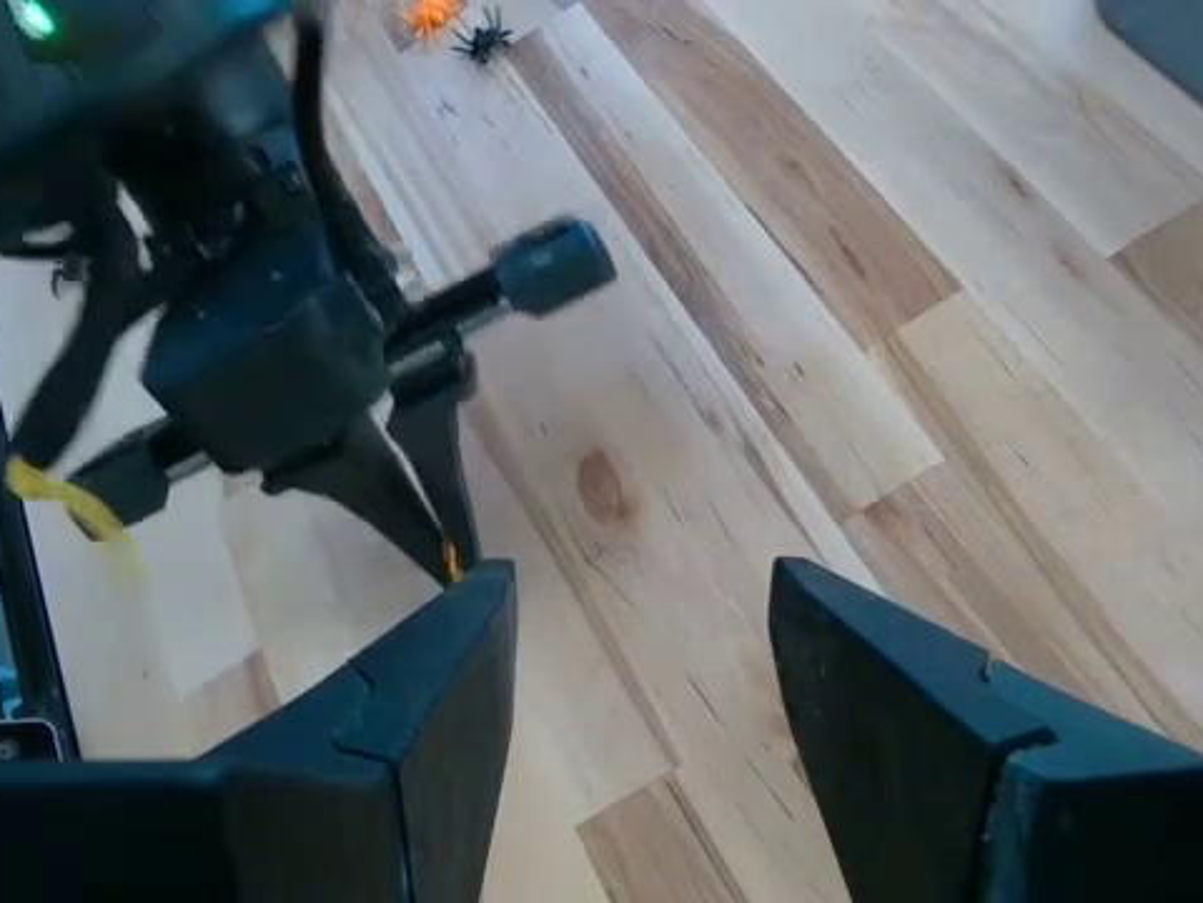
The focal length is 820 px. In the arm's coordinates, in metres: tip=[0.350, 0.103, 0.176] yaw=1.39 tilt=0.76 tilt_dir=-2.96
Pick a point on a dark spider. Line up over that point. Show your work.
Dark spider: pixel (489, 38)
Going straight down, the gripper lands at: (786, 680)
Error right in the picture ≈ -0.116 m
Error up in the picture ≈ 0.308 m
Picture right, in the arm's axes = (cos(yaw), sin(yaw)) = (cos(1.39), sin(1.39)) = (0.180, 0.984)
Picture up, in the arm's axes = (-sin(yaw), cos(yaw)) = (-0.984, 0.180)
Move = error right · picture right + error up · picture up = -0.116 · (0.180, 0.984) + 0.308 · (-0.984, 0.180) = (-0.324, -0.059) m
Target = tip + move = (0.350, 0.103) + (-0.324, -0.059) = (0.026, 0.044) m
Distance to move = √((-0.324)² + (-0.059)²) = 0.329 m
Lined up to begin with (within 0.02 m)? 0.329 ≥ 0.02, so no
